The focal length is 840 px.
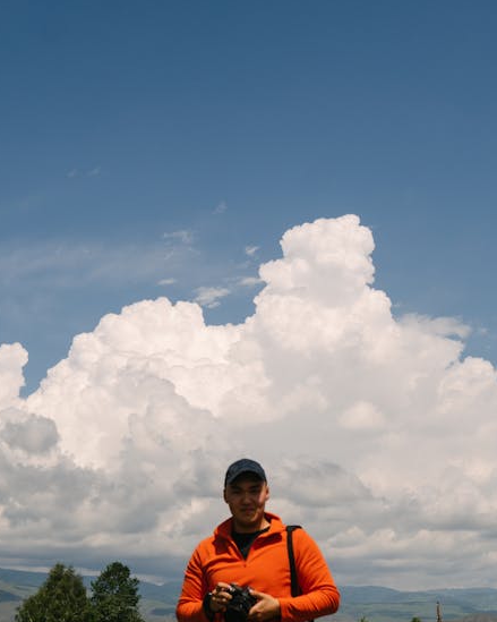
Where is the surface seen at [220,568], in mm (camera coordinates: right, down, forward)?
(-172, 1569, 5088)

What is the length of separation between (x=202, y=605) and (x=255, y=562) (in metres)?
0.40

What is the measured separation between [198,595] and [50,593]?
253ft

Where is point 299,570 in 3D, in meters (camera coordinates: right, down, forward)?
(0.31, 1.56, 5.01)

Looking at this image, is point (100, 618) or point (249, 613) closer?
point (249, 613)

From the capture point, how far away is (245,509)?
200 inches

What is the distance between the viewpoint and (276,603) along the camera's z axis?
4.77 meters

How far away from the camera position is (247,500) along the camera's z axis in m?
5.05

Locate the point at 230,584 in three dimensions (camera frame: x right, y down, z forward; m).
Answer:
(-0.10, 1.55, 4.74)

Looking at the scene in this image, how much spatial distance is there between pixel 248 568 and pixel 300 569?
0.31m

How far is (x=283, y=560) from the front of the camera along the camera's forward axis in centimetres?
500

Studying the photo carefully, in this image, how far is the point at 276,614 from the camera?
478 cm

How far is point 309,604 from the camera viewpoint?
15.8 ft

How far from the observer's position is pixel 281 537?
508 centimetres

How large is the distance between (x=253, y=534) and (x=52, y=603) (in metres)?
75.4

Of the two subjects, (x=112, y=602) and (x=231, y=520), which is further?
(x=112, y=602)

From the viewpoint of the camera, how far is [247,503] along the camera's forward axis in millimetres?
5061

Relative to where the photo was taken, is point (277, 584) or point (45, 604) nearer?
point (277, 584)

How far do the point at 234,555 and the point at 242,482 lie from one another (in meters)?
0.45

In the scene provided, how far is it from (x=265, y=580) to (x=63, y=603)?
249ft

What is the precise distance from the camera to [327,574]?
16.6 ft
